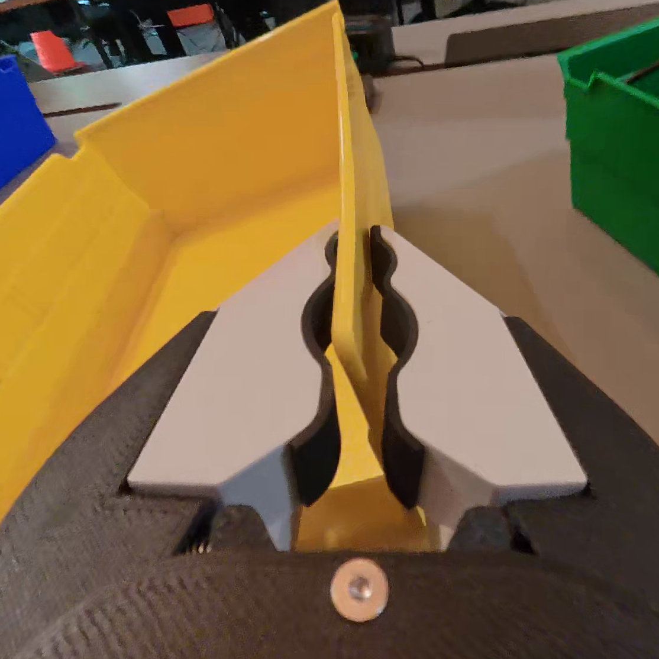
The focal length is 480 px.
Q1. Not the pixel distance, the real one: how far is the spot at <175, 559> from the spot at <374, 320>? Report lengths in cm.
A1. My estimate is 8.0 centimetres.

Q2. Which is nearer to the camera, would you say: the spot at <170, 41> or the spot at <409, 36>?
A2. The spot at <409, 36>, I think.

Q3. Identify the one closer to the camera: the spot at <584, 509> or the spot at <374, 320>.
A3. Pretty sure it's the spot at <584, 509>.

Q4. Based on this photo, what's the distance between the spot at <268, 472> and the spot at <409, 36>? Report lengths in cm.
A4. About 68.0 centimetres.

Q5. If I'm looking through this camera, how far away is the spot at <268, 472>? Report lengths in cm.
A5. The spot at <268, 472> sits about 7.1 centimetres away.

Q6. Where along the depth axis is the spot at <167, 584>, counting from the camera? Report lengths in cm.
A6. About 5.7 centimetres.

